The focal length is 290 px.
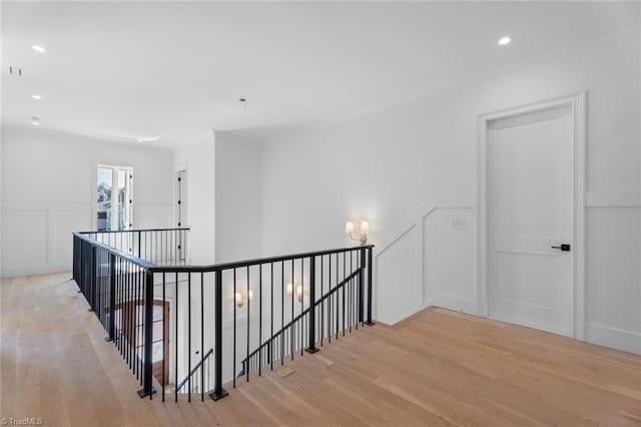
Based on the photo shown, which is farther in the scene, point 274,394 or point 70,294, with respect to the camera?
point 70,294

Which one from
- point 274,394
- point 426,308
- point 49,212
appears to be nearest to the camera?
point 274,394

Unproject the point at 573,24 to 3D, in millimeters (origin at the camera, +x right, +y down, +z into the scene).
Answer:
(2231, -1666, 2590)

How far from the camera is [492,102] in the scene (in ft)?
11.4

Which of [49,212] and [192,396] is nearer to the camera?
[192,396]

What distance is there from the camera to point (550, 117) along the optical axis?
3.14 meters

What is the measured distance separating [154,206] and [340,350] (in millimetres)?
6486

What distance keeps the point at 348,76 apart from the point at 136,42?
225 centimetres

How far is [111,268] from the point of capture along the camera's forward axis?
9.69 ft

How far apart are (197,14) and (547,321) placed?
178 inches

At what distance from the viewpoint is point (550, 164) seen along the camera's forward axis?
10.3 ft

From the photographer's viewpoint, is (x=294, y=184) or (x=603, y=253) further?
(x=294, y=184)

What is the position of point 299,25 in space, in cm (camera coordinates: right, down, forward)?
(-18, -167, 261)

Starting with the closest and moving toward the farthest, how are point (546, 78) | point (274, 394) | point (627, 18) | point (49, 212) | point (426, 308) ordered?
point (274, 394), point (627, 18), point (546, 78), point (426, 308), point (49, 212)

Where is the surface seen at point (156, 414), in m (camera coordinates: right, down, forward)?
(-1.05, 1.28, 1.88)

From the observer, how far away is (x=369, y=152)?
4758 millimetres

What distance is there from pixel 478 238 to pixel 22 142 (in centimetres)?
829

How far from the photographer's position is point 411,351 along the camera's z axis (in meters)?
2.70

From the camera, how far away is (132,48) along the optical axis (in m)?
2.96

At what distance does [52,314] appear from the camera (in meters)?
3.71

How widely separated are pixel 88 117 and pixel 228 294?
4.19 m

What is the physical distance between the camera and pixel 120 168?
23.0ft

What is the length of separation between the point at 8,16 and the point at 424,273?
4980 mm
